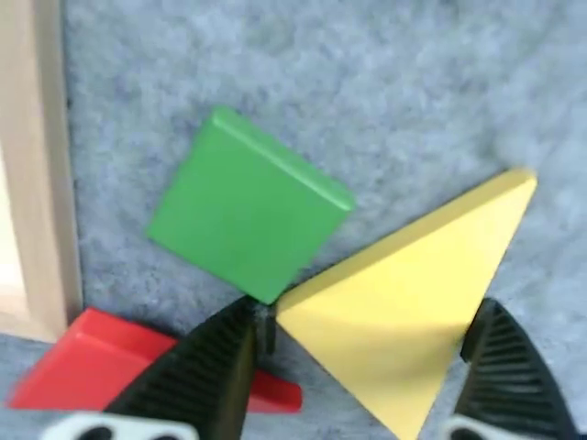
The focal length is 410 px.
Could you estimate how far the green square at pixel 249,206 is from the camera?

In camera coordinates, the green square at pixel 249,206 has a depth of 8.8 centimetres.

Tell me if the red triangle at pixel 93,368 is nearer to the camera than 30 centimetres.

yes

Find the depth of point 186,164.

Point 186,164 is at a depth of 8.4 centimetres.

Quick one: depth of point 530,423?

The camera is separated from point 530,423 by 7.4 centimetres.

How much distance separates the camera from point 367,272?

The z-distance from the camera to point 367,272 is 9.7 centimetres.

